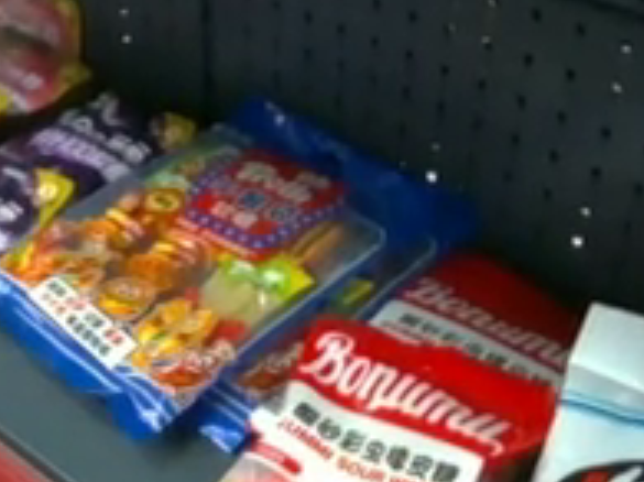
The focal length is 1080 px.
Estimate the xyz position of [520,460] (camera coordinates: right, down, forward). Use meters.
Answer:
(0.088, 0.099, 0.489)

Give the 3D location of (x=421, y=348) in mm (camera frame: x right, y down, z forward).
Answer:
(48, 54, 539)

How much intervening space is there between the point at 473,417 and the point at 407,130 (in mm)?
229

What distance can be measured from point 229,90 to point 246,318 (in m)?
0.24

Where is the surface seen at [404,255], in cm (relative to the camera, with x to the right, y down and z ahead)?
(4.7, 1.0, 63.4)

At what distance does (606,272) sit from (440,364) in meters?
0.15

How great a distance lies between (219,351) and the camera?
0.55 m

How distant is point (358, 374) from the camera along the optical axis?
1.720ft

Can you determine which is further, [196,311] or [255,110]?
[255,110]

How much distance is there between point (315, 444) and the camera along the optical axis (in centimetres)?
50.1

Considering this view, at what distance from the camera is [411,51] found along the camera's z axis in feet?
2.11

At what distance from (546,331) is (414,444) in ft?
0.47

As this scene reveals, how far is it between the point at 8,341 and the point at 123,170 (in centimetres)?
15.9

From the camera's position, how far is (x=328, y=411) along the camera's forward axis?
514 millimetres

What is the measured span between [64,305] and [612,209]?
29.7 cm

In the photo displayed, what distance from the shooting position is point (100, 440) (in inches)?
20.93

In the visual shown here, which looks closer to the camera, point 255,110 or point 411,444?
point 411,444

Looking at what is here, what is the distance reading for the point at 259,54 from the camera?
719mm

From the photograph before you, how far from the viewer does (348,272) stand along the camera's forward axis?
605mm

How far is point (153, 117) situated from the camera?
0.82 metres
